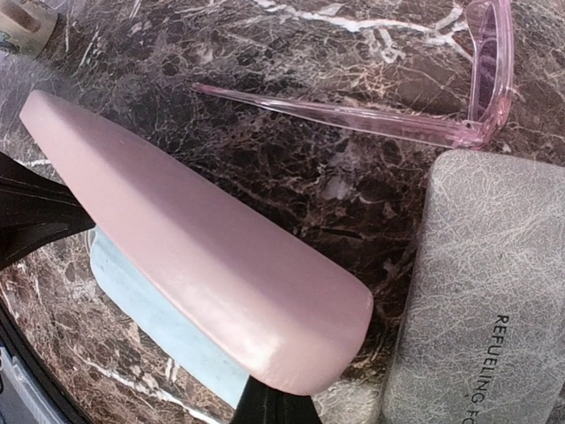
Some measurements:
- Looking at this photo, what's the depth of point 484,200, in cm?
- 7.5 centimeters from the camera.
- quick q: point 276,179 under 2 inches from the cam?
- nope
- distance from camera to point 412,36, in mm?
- I'd estimate 116 millimeters.
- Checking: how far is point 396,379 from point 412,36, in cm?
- Looks like 14.4 centimeters.
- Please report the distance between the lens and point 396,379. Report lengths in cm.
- That's 8.2 centimeters.
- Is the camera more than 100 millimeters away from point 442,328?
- nope
